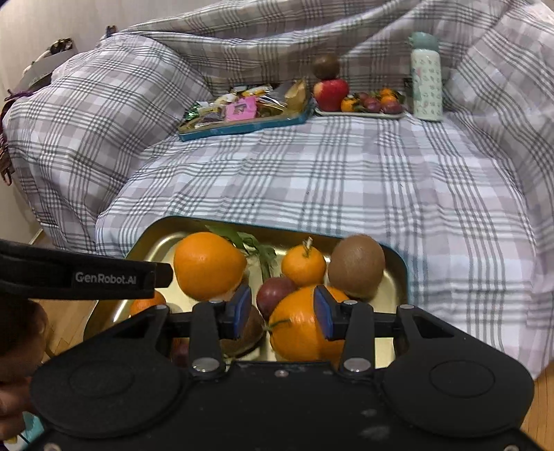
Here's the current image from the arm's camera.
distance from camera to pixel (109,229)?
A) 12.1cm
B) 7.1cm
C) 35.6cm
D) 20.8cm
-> C
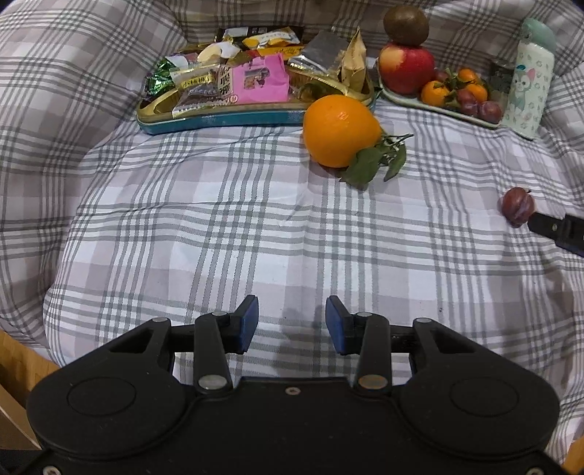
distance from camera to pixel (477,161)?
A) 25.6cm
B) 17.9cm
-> A
